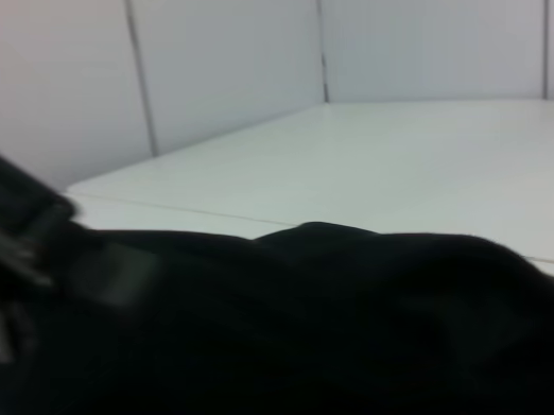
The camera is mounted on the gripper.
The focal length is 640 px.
(1) Camera-to-surface at (312, 44) range? In inches, please. Round it. Leave out the unit.
Solution: 46
(2) Camera-to-surface at (89, 102) range? In inches, please. Round it. Leave out the unit.
Solution: 37
(3) Camera-to-surface at (399, 68) range? In inches, please. Round it. Leave out the unit.
Solution: 44
(4) Camera-to-surface at (537, 217) range? In inches, please. Round it. Leave out the unit.
Solution: 20
(5) Camera-to-surface at (275, 28) range? In inches, please. Round it. Leave out the unit.
Solution: 44
(6) Camera-to-surface at (140, 207) range? In inches, please. Round it. Leave out the unit.
Solution: 28
(7) What's the depth to the surface at (21, 30)? In inches, please. Round it. Leave out the unit.
Solution: 34
(8) In the actual world, the surface at (89, 102) is how far from the surface at (312, 44)? In inches, please. Round it. Leave out the unit.
Solution: 17
